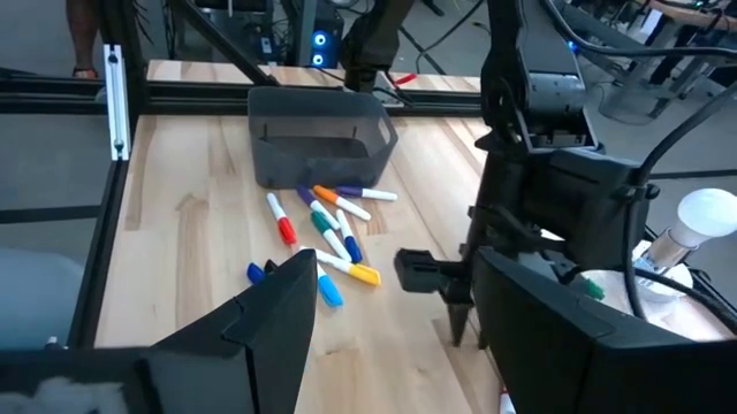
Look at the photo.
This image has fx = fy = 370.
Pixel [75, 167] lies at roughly 152 cm from the camera.
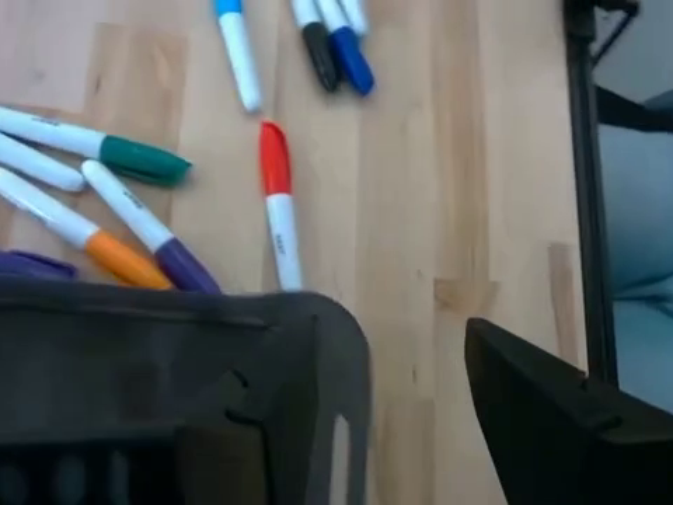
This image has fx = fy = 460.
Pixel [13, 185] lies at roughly 19 cm from the camera.
